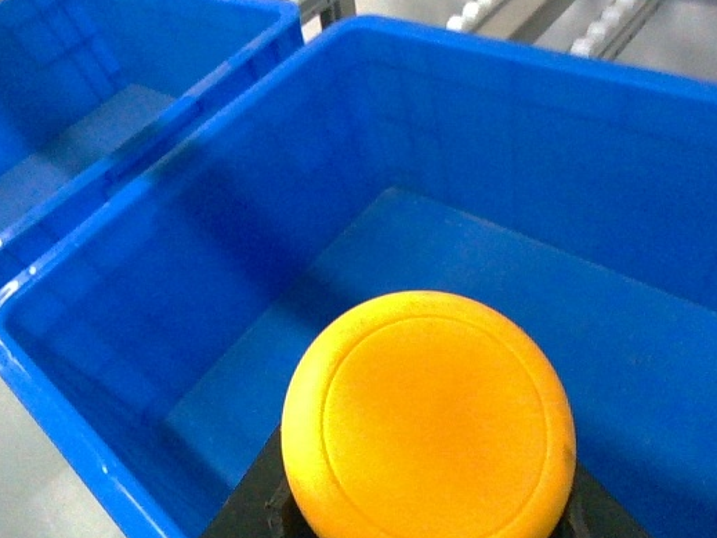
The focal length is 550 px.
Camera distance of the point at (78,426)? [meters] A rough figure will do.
The point at (78,426) sits about 0.24m away.
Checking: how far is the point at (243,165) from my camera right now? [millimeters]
The camera is 383mm from the point at (243,165).
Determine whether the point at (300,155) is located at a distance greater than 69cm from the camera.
No.
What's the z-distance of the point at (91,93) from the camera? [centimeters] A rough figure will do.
Close to 74cm.
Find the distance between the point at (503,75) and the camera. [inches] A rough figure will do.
It's 13in away.
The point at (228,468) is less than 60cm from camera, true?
Yes.
